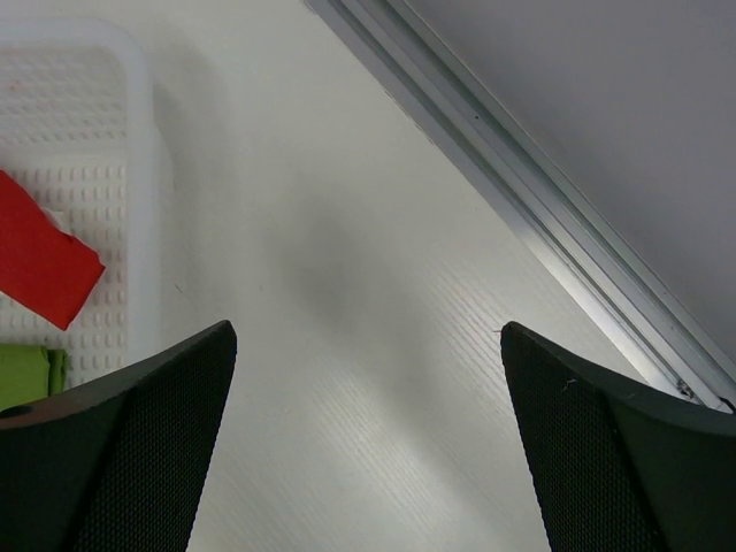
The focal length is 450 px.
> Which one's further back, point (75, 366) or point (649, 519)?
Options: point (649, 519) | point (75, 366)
point (75, 366)
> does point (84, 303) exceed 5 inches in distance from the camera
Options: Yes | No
Yes
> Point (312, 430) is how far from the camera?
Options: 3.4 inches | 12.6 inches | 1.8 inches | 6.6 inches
12.6 inches
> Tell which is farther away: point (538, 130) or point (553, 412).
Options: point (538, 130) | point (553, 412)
point (538, 130)
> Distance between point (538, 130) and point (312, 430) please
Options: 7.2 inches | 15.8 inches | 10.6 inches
10.6 inches
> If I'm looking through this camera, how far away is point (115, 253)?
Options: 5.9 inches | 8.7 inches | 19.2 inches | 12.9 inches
12.9 inches
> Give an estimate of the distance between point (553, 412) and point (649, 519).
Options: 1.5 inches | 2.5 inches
1.5 inches
